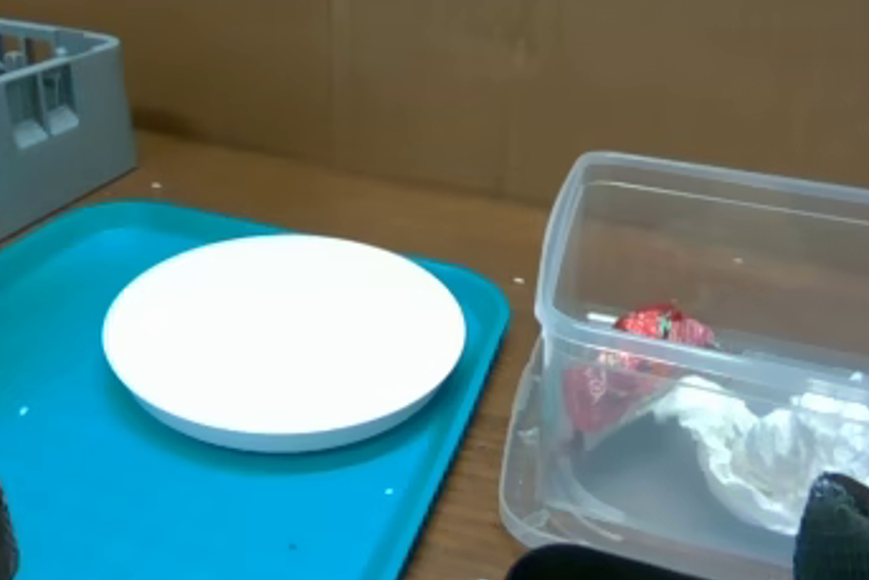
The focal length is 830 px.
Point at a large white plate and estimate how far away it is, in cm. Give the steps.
Position in the image: (282, 335)
Opposite edges: (105, 344), (462, 344)
Size in the image = 462 - 105 = 357 px
True size ≈ 17.8 cm
Depth = focal length * true size / size in the image = 830 * 17.8 / 357 = 41.4 cm
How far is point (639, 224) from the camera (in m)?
0.449
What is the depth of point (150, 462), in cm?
35.9
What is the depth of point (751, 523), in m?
0.306
